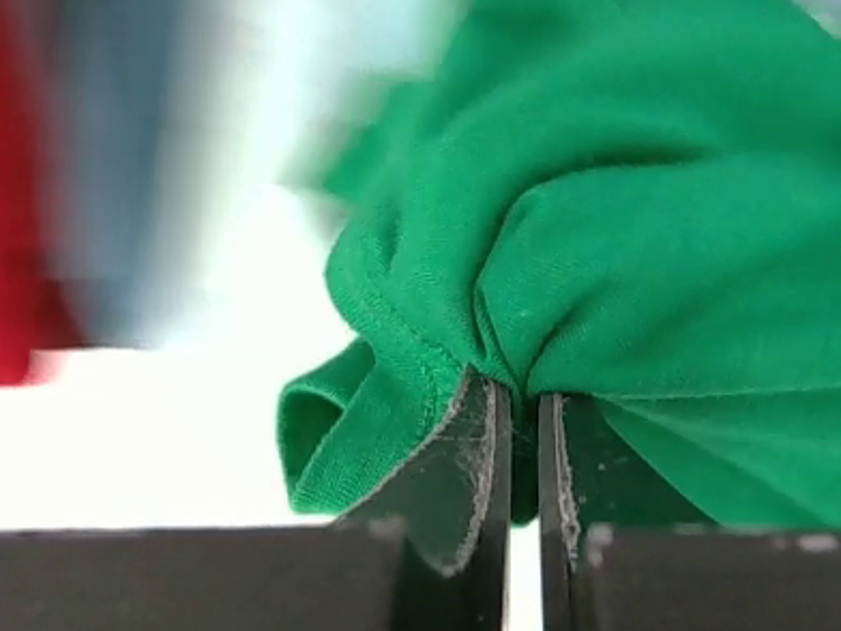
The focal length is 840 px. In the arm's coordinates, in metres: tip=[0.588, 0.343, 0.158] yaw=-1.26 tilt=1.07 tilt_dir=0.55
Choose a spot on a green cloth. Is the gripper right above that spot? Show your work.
Green cloth: pixel (676, 243)
Where the gripper would land: (701, 378)
Offset right in the image: about 0.021 m, ignoring height (the point only appears left of the landing spot because of the viewpoint)
Offset up in the image: about 0.026 m
Image right, in the arm's axes = (cos(yaw), sin(yaw)) = (cos(-1.26), sin(-1.26)) = (0.306, -0.952)
Image up, in the arm's axes = (-sin(yaw), cos(yaw)) = (0.952, 0.306)
Move = offset right * image right + offset up * image up = 0.021 * (0.306, -0.952) + 0.026 * (0.952, 0.306) = (0.031, -0.012) m
Goal = tip + move = (0.588, 0.343) + (0.031, -0.012) = (0.619, 0.331) m
Length of the move = sqrt(0.031^2 + (-0.012)^2) = 0.033 m
Lined up (within 0.02 m)? 0.033 >= 0.02, so no
